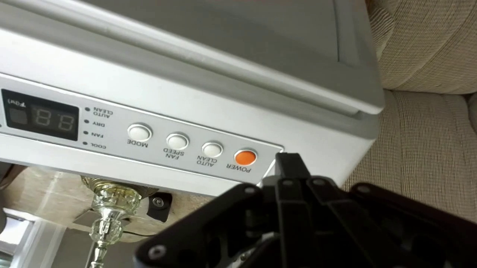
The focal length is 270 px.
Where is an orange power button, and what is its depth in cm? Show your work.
Location: (245, 158)
Edge pixels: (234, 158), (256, 158)
Size in pixels = 256 - 234 = 22 px
Actual size ~ 1.7 cm
Distance = focal length * actual size / size in pixels = 270 * 1.7 / 22 = 20.9 cm
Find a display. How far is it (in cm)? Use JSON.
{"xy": [41, 115], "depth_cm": 16.8}
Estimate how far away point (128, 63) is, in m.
0.156
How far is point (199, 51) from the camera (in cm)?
16.1
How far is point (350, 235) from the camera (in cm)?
8.6
